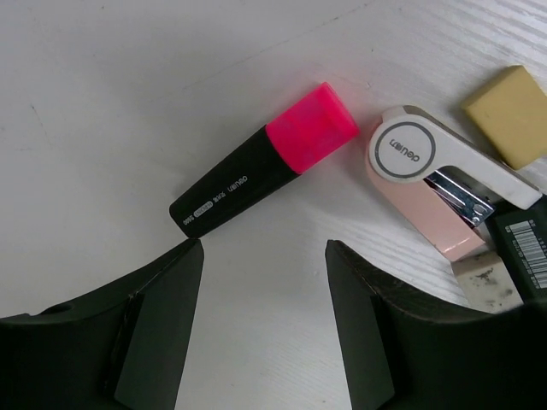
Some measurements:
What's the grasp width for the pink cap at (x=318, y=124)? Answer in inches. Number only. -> 1.3
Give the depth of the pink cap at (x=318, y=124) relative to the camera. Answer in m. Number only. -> 0.136
